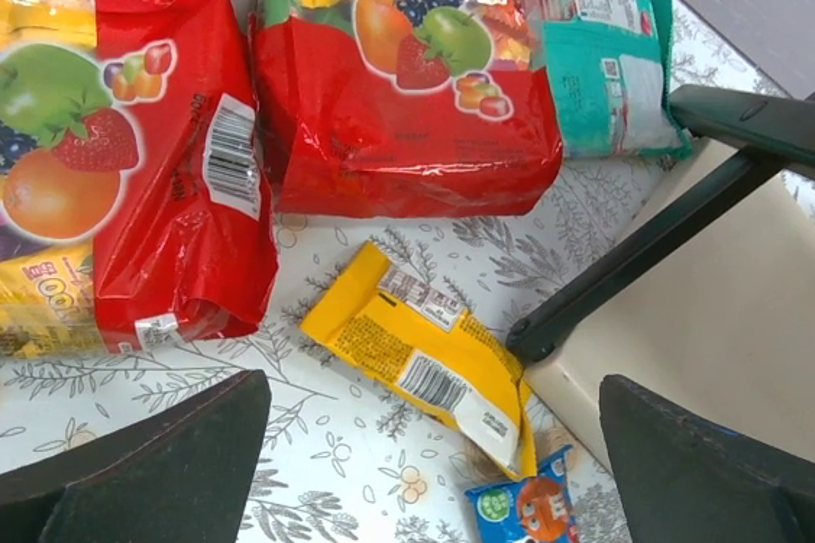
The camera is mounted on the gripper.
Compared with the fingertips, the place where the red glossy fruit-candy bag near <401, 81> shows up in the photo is higher.
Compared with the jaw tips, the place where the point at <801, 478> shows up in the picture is lower.
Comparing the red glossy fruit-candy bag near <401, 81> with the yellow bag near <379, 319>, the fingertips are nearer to the yellow bag.
